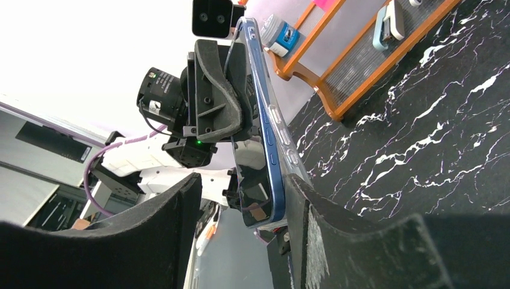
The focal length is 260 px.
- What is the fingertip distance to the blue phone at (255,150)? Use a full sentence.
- The Euclidean distance from the gripper fingertips to the blue phone at (255,150) is 3.2 cm.
